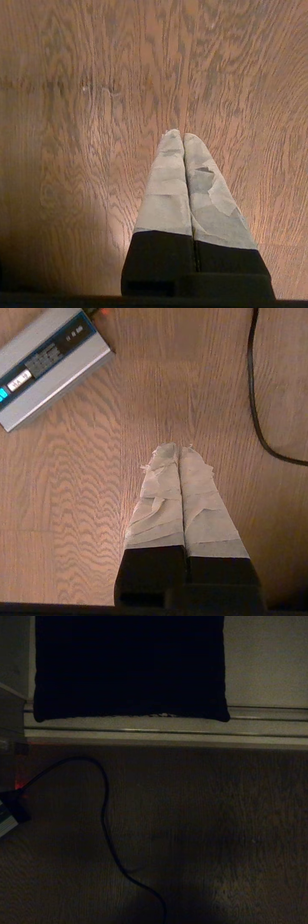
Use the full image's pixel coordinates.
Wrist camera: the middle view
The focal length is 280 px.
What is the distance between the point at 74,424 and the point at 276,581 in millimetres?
518

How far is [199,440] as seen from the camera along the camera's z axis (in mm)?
507

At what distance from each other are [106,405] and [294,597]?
0.555 m

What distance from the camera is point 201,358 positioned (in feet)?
1.551

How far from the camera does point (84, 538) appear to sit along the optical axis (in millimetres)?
556

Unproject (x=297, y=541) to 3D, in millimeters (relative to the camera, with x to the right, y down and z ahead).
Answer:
(288, 158, 558)

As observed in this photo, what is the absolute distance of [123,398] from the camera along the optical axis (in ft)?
1.607

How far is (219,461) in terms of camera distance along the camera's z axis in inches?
20.31

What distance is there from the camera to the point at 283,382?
0.483 meters

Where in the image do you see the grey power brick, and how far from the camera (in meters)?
(38,368), 0.427 meters

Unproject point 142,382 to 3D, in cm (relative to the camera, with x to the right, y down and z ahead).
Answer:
(-2.0, -13.8, 48.2)

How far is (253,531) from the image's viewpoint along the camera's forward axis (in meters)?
0.553

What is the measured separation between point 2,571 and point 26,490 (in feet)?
0.644

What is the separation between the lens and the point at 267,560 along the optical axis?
0.568 meters

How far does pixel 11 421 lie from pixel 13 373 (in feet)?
0.243
